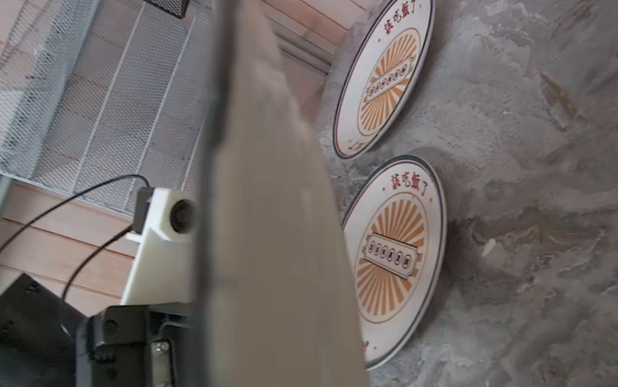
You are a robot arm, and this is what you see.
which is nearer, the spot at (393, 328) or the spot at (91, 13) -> spot at (393, 328)
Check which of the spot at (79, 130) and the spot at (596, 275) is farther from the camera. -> spot at (79, 130)
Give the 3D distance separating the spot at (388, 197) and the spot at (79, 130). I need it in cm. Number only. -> 52.5
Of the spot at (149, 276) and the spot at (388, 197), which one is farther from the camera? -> spot at (388, 197)
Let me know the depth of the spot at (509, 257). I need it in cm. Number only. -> 23.3
